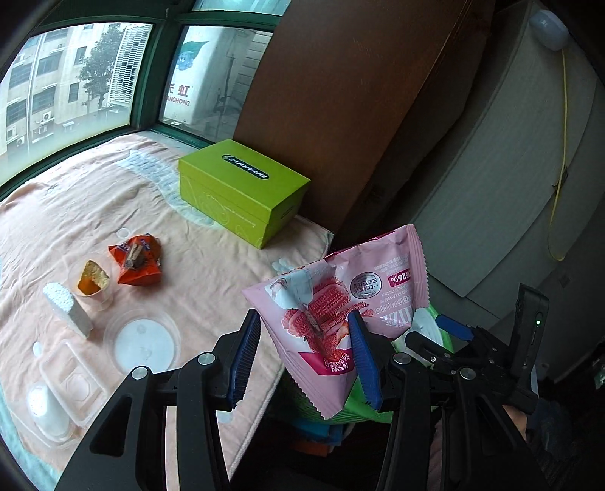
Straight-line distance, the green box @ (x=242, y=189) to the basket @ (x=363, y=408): 33.3 cm.
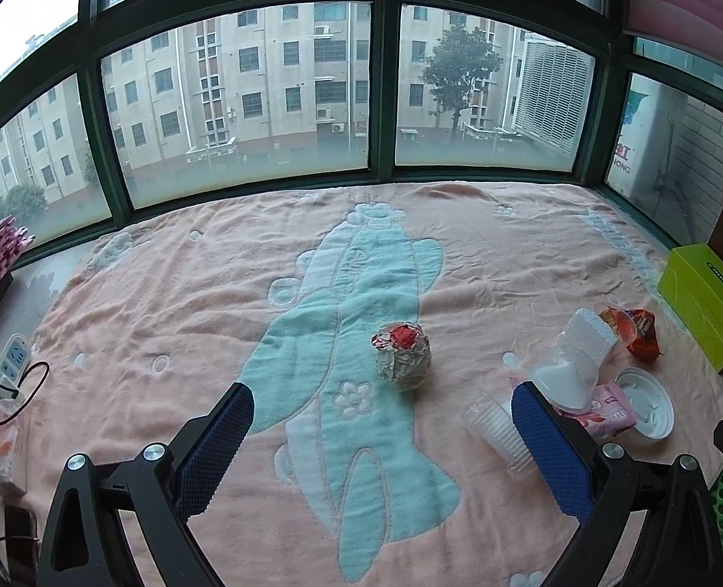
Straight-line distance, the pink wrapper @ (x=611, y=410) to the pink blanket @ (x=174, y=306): 50.5 cm.
